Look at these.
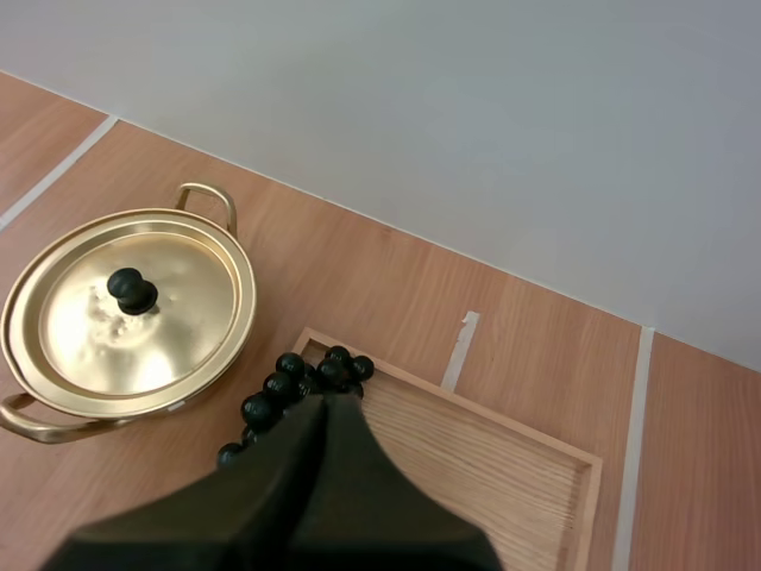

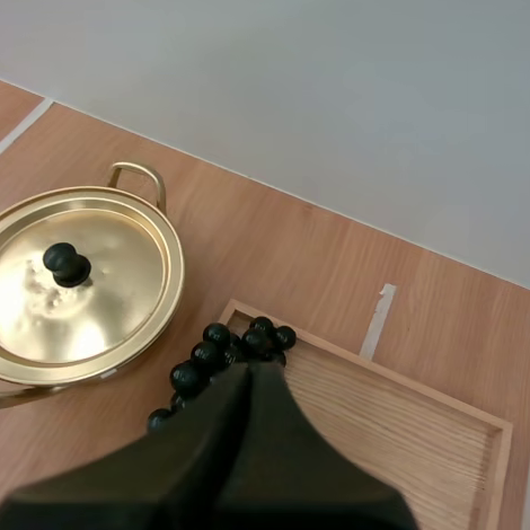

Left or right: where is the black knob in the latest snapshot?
left
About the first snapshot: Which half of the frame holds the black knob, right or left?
left
